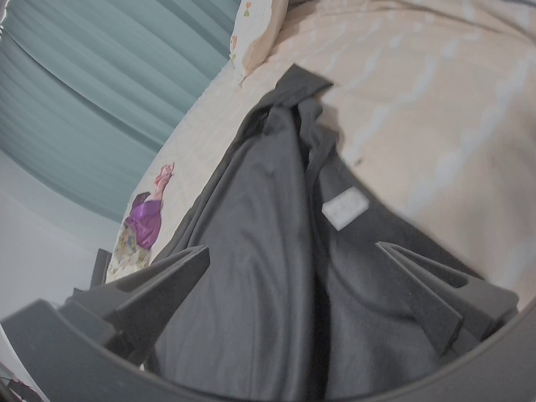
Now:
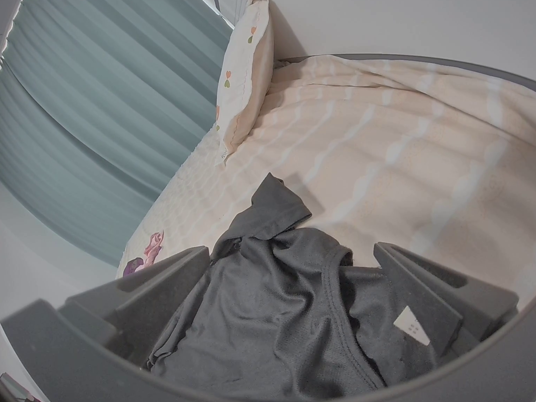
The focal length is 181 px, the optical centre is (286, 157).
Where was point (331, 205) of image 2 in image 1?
[346, 79]
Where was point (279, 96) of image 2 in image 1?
[294, 28]
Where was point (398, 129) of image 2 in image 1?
[399, 30]
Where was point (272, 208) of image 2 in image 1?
[296, 83]
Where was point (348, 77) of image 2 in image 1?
[359, 5]
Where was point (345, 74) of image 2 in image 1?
[356, 4]
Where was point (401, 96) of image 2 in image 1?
[403, 13]
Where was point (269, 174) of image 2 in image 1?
[292, 66]
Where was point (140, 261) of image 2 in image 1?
[149, 194]
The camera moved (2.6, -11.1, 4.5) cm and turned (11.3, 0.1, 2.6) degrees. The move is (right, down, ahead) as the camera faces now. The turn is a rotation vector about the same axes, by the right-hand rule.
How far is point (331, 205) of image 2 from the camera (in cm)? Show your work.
Same point in image 1: (346, 79)
Lens distortion: too large to triangulate
Depth by eye ~ 18.8 cm
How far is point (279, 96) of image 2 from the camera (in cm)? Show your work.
Same point in image 1: (294, 28)
Lens distortion: too large to triangulate
Depth by eye ~ 47.5 cm
